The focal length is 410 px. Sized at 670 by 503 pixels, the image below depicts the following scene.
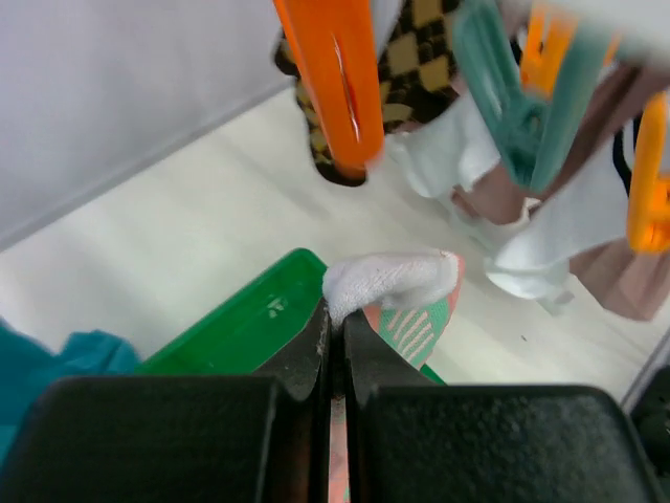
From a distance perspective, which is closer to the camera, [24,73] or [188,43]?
[24,73]

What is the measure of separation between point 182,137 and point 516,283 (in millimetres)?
577

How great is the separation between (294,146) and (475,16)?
54.0 centimetres

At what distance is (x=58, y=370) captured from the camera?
0.423 meters

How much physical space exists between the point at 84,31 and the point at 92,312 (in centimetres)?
34.7

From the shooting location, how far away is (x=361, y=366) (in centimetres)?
8.6

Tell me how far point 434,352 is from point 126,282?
417mm

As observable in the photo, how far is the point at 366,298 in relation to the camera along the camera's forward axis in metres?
0.132

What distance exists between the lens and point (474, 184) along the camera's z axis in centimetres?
42.9

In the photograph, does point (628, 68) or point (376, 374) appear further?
point (628, 68)

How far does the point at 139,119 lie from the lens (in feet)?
2.044

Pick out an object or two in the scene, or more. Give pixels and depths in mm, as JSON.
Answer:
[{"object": "pink sock", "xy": [393, 281], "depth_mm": 137}]

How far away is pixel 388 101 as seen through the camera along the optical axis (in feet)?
1.449

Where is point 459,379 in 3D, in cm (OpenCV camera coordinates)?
(14.7, 15.6, 50.7)

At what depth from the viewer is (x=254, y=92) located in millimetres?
754

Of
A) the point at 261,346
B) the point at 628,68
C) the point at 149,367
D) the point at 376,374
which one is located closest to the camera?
the point at 376,374

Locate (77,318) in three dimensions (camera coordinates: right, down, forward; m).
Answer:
(-0.335, 0.082, 0.519)

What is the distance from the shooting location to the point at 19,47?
1.501 feet
